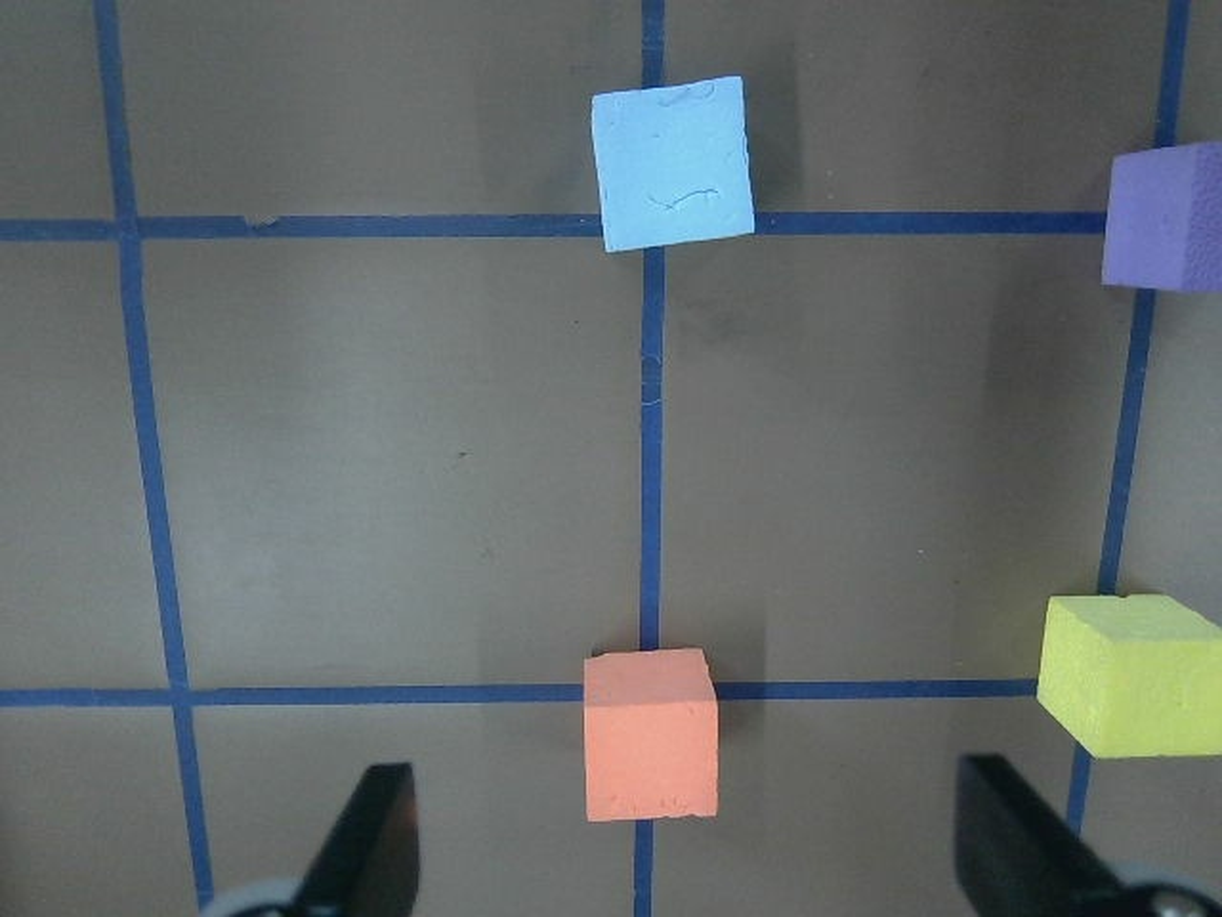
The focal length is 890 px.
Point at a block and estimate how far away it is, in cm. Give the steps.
Location: (652, 702)
Endpoints: (648, 652), (653, 817)
Apparent span = √((653 − 648)² + (817 − 652)²) = 165 px
Physical span ≈ 7.6 cm
Depth = focal length × physical span ÷ apparent span = 890 × 7.6 ÷ 165 = 41.0 cm
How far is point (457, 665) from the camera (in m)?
0.456
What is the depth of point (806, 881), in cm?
48.9
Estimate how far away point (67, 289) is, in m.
0.411
